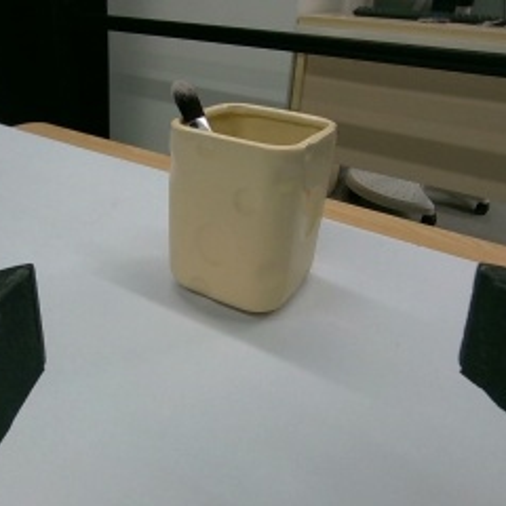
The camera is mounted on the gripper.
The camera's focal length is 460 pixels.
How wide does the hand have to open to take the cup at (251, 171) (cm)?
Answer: About 9.2 cm.
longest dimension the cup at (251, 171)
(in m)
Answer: It's about 0.133 m long.
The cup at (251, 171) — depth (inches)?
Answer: Looks like 9.2 in.
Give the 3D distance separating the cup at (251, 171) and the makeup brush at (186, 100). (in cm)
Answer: Looks like 6.4 cm.
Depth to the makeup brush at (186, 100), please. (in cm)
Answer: Maybe 26.2 cm.
